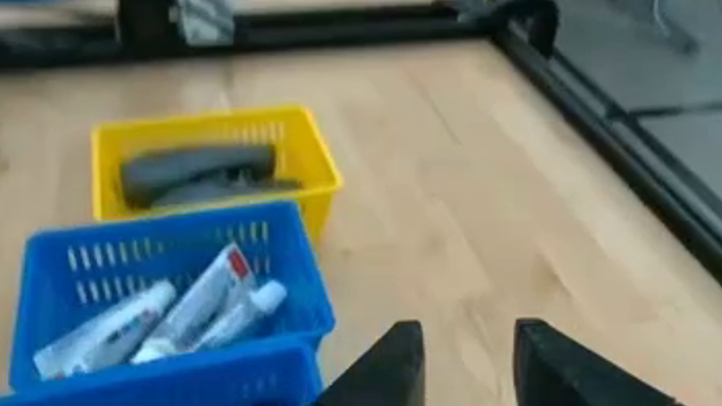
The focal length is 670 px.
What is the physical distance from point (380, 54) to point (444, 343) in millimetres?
396

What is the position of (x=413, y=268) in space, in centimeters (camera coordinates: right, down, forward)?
(3.7, 4.6, 46.0)

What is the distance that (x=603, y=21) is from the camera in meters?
3.07

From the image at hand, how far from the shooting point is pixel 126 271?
410mm

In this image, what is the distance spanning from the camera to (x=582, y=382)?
78 mm

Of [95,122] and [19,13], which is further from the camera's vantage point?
[19,13]

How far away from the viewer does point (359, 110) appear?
0.63 metres

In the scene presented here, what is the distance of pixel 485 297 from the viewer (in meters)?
0.44

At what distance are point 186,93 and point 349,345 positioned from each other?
0.33 metres

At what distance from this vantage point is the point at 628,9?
3.17 meters

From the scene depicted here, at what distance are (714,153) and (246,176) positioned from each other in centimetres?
216.1

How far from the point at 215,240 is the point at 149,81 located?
29.0cm

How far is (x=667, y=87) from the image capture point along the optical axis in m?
2.58

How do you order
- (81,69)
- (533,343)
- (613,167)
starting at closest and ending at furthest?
(533,343)
(613,167)
(81,69)

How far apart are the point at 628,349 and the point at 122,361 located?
302mm

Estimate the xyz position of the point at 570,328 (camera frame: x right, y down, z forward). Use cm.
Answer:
(13.6, 8.2, 42.1)

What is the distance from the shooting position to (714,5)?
3314 mm

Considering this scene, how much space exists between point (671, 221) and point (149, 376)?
15.56 inches

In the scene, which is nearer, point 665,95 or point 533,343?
point 533,343

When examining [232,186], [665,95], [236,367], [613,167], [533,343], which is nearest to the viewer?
[533,343]

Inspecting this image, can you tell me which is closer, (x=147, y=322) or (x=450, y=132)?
(x=147, y=322)

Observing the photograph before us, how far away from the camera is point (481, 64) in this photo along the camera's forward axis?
28.13 inches

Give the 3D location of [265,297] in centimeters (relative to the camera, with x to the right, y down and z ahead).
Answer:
(-5.7, 5.8, 40.4)
